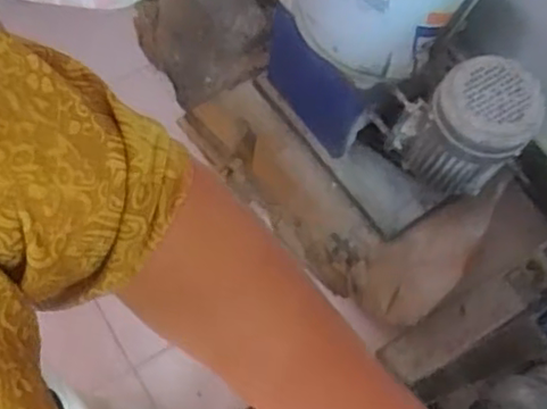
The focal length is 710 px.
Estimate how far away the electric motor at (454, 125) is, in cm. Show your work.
Opposite edges: (408, 176), (529, 71)
Real span ~ 29.0 cm
Span in pixels = sqrt((529 - 408)**2 + (176 - 71)**2) = 160 px
Distance = focal length * real span / span in pixels = 710 * 29.0 / 160 = 128.7 cm
